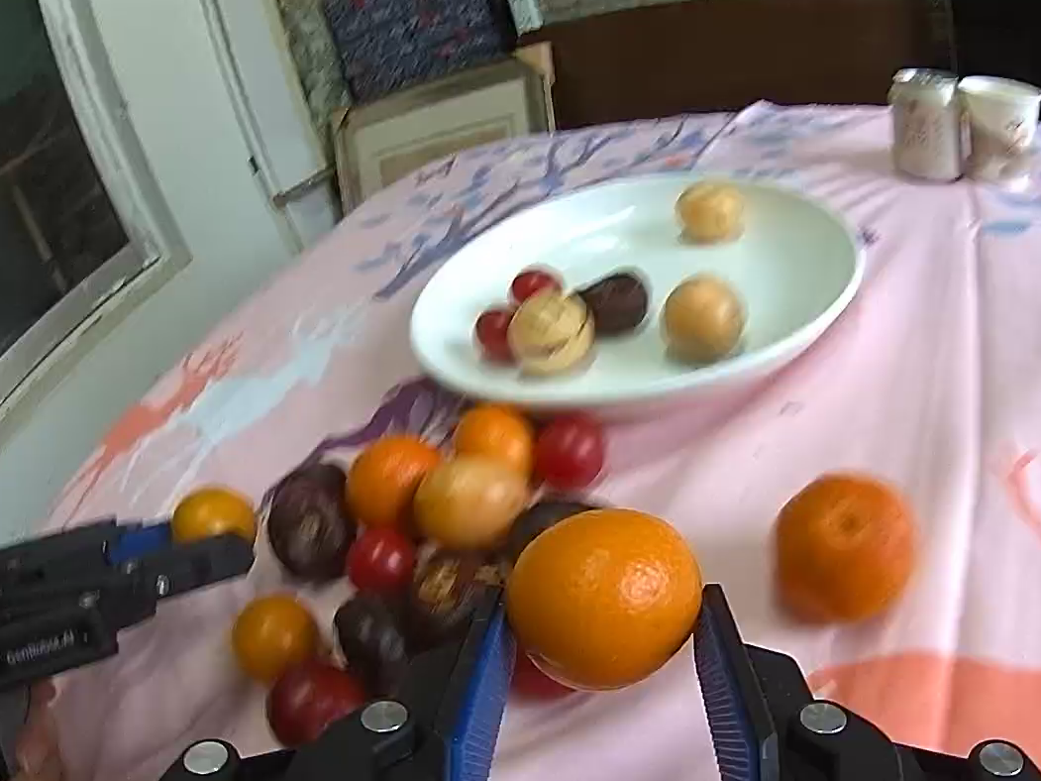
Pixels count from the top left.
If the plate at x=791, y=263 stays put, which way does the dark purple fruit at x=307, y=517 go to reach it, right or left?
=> right
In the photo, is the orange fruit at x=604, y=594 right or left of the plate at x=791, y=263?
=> left
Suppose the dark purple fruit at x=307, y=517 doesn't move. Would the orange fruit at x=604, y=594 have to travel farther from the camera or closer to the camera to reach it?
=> farther
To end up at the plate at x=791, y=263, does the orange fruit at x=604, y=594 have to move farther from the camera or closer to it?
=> farther
